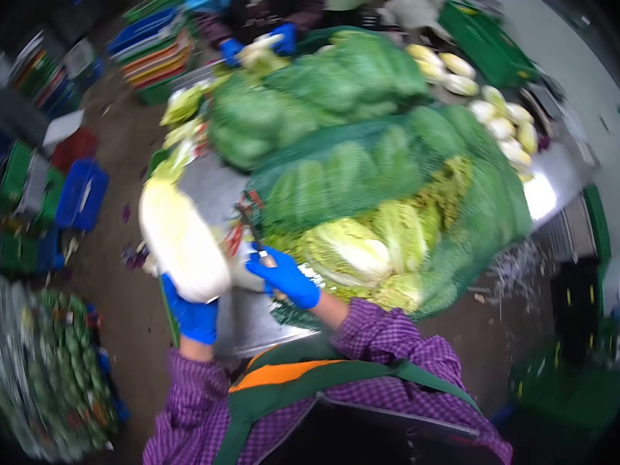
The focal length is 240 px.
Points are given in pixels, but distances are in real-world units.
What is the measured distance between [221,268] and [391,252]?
14.62 inches

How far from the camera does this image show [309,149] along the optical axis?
539 millimetres

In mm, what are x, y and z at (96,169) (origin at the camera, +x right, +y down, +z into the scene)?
(-1799, -531, 1340)

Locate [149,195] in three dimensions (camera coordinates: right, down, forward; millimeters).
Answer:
(-234, -54, 286)

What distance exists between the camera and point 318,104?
565 mm

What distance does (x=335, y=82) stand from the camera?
54.9 centimetres

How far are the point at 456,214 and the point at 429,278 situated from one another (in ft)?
0.550

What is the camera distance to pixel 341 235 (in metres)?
0.517

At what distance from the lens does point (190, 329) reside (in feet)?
1.061

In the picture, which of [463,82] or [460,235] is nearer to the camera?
[460,235]

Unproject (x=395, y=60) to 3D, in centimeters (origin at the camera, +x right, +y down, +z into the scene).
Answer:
(25.7, -50.2, 53.1)

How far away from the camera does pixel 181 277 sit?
290 mm

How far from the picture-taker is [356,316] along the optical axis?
13.85 inches

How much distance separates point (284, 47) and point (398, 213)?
671 mm

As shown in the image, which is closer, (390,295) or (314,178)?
(390,295)

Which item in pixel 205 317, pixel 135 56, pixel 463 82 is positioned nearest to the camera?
pixel 205 317

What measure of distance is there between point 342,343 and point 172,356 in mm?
280

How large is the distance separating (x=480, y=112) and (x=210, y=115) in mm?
999

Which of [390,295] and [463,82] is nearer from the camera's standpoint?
[390,295]

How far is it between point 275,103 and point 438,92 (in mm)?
712

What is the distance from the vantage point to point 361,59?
0.519m

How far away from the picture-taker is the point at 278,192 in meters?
0.619

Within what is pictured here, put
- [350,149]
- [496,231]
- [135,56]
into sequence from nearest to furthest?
[496,231]
[350,149]
[135,56]
